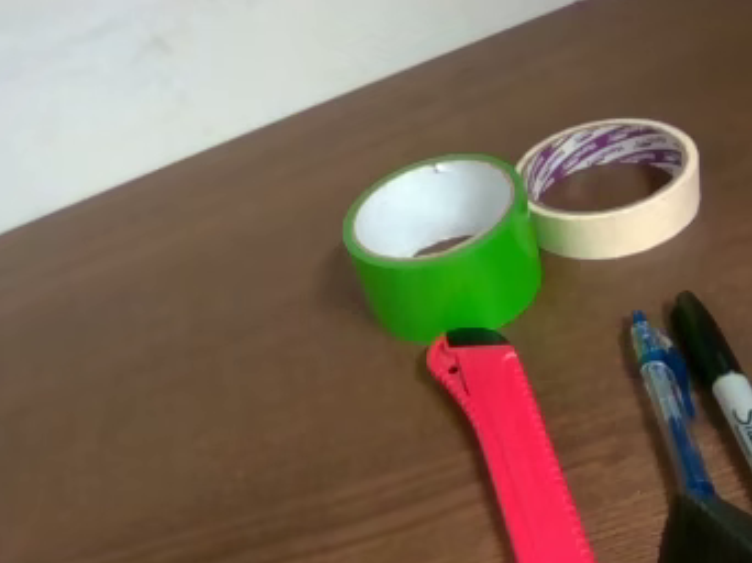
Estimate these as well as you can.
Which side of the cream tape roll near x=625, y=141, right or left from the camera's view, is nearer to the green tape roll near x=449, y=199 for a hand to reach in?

left

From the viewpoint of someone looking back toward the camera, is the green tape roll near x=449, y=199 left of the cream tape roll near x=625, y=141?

no

